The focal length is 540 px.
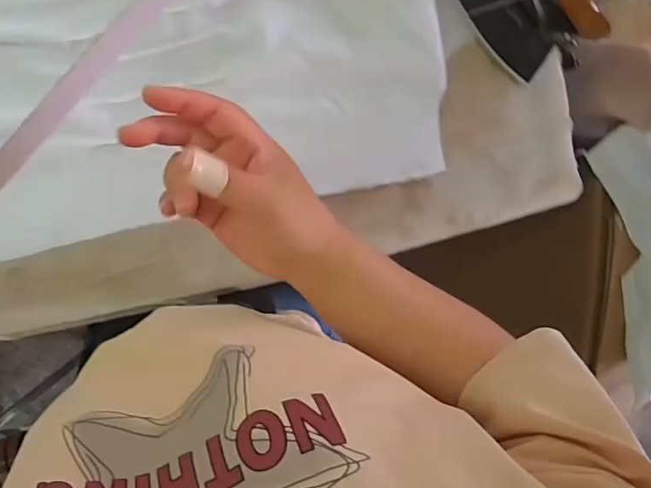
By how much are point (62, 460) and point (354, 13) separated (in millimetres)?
447

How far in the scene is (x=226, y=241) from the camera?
0.352m

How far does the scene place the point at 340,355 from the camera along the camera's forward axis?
0.984 ft

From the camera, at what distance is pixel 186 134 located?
0.310m

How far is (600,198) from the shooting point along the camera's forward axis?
762 mm

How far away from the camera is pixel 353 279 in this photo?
1.054 ft

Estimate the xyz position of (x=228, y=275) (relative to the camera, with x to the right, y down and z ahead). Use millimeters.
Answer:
(-97, 31, 528)

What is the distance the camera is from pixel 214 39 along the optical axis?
0.449 meters

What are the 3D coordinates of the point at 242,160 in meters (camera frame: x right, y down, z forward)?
(-0.050, -0.051, 0.320)

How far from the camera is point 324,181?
52.2 centimetres

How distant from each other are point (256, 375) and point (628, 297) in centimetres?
79.3

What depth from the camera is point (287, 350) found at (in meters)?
0.296

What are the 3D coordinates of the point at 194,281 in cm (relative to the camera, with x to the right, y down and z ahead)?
(-12.9, 3.7, 51.8)

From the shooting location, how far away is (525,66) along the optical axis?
56.4 cm
